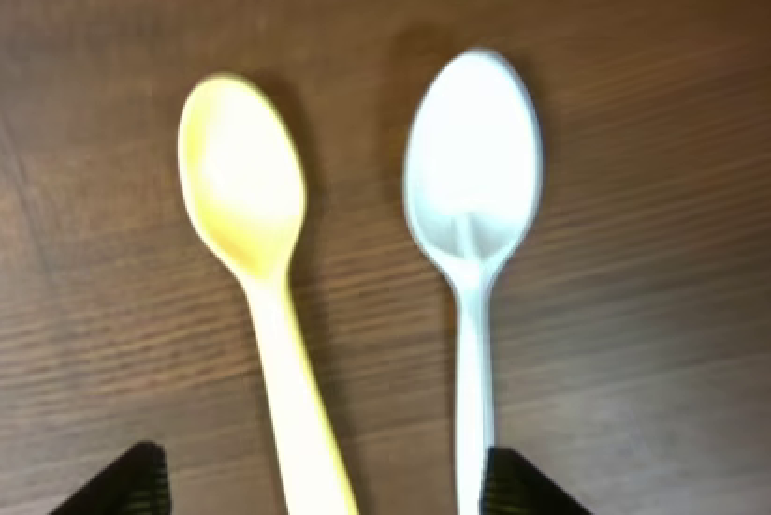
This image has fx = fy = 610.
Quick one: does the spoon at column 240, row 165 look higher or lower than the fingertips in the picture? higher
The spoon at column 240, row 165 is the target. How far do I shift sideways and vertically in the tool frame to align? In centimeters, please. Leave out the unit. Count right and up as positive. -2.3, 2.3
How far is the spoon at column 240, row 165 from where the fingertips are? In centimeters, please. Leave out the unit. 9.5
